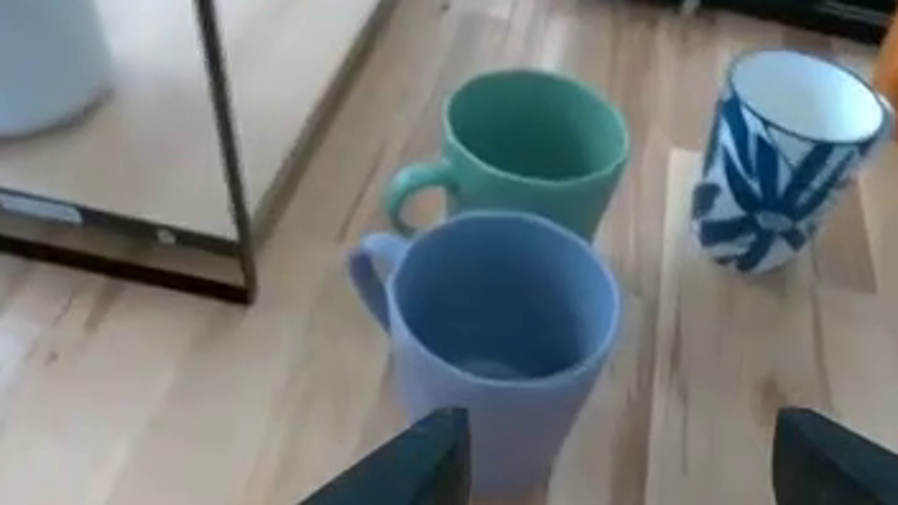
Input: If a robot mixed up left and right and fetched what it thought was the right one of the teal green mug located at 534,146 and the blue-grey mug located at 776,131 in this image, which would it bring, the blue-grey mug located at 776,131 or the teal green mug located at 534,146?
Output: The teal green mug
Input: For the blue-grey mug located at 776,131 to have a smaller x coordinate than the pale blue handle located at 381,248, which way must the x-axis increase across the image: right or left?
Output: Left
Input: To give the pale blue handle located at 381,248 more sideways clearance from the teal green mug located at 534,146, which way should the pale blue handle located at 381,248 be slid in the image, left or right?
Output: Left
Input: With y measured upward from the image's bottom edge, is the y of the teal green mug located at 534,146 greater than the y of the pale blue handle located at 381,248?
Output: Yes
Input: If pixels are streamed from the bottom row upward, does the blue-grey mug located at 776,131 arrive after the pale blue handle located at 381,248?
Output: Yes
